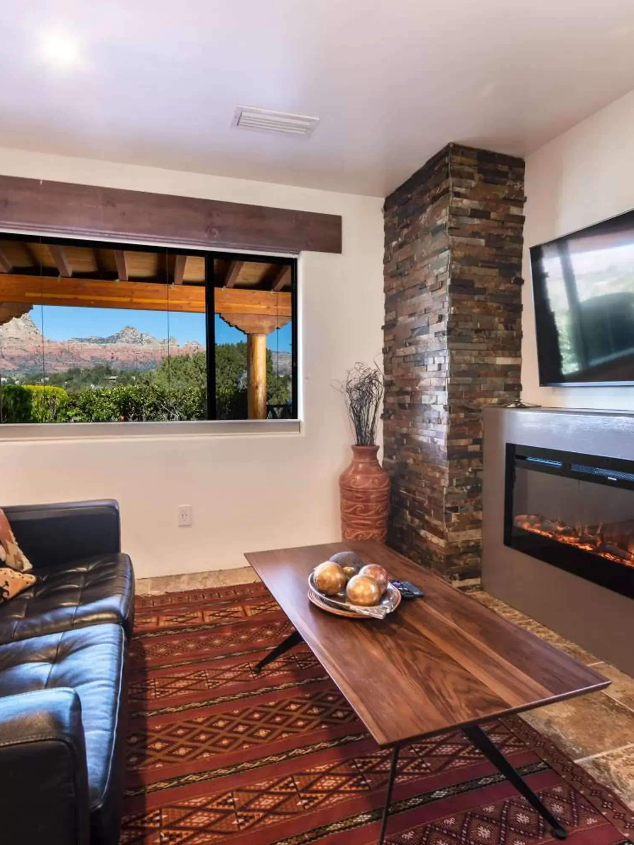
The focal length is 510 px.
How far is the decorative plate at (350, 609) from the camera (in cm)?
159.4
